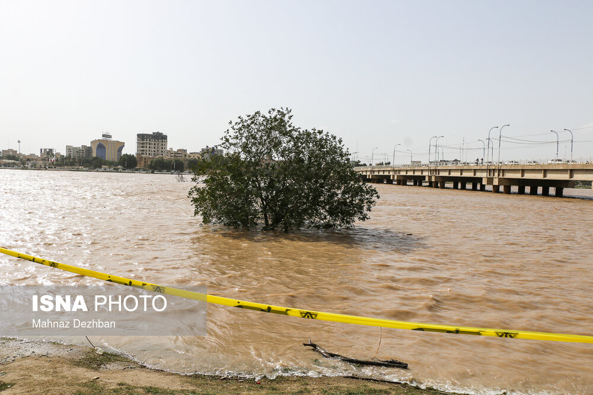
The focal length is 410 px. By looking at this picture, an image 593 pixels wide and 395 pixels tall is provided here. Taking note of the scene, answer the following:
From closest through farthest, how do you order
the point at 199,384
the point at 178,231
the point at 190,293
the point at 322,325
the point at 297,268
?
the point at 199,384, the point at 190,293, the point at 322,325, the point at 297,268, the point at 178,231

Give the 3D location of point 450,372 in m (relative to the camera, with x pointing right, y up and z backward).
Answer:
(1.88, -2.14, -4.95)

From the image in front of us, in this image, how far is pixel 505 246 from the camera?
49.1ft

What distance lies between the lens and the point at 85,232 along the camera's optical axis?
14930 mm

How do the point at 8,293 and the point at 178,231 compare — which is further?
the point at 178,231

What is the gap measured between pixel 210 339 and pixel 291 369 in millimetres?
1497

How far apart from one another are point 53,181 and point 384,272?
7571 cm

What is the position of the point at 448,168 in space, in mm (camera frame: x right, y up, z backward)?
(27458, 5245, -73188)

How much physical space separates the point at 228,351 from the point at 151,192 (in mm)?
43467

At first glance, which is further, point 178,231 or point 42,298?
point 178,231

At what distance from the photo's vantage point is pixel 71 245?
12.3m

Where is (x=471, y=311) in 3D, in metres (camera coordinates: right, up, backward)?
(3.21, -2.10, -7.45)

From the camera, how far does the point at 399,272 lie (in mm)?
10484

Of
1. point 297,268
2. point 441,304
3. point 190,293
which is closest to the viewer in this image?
point 190,293

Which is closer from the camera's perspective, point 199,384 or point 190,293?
point 199,384

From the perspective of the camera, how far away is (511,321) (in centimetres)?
700

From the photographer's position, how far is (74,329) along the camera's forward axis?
5688 mm

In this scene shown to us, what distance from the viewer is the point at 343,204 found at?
17953 mm

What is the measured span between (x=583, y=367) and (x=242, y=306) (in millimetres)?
4521

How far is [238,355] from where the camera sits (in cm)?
518

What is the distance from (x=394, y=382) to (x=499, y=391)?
3.93 feet

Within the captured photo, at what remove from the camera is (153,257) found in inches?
432

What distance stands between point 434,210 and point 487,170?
119ft
